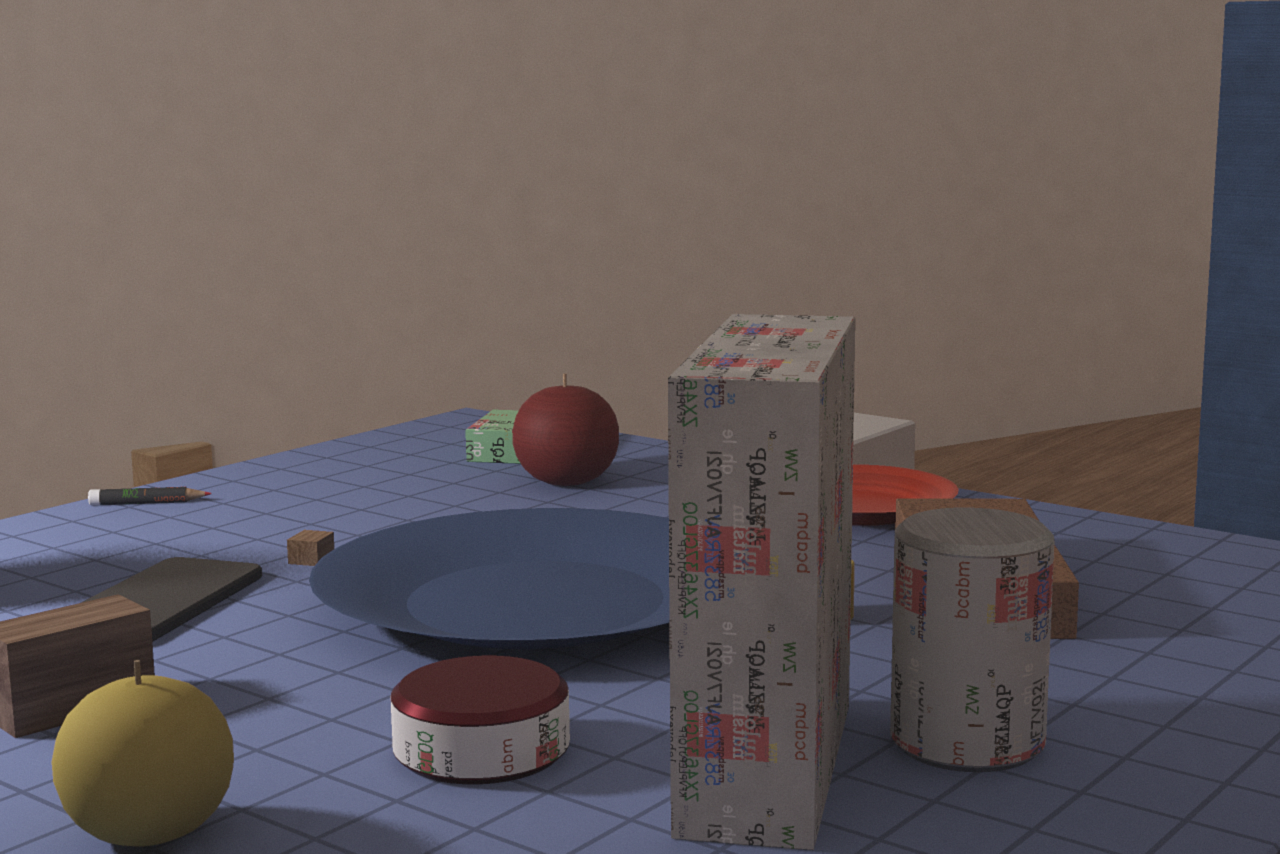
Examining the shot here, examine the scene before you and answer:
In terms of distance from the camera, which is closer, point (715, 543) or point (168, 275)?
point (715, 543)

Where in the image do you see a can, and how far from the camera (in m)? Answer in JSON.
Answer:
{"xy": [480, 719], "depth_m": 0.802}

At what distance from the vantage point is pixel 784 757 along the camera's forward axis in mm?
735

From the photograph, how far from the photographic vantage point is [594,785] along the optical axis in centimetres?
80.9

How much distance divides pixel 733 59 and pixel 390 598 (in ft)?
10.11

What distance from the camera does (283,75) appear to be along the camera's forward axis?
3476 mm

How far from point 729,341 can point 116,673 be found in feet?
1.21

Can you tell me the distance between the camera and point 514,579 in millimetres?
1106

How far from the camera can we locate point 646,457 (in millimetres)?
1442

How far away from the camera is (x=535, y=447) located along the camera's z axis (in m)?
1.32

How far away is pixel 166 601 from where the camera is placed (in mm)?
1056

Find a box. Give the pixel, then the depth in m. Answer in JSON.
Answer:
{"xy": [760, 576], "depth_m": 0.720}

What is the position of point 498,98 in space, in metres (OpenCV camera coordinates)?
(-0.299, -0.694, 3.711)

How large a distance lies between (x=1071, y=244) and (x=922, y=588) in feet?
12.92

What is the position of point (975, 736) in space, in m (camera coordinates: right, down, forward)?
(0.155, 0.143, 0.811)

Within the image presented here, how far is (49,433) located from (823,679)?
113.87 inches

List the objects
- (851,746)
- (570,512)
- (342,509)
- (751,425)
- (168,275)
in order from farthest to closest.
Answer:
(168,275) → (342,509) → (570,512) → (851,746) → (751,425)

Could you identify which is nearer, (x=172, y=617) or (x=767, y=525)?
(x=767, y=525)

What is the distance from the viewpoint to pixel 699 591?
2.384 feet
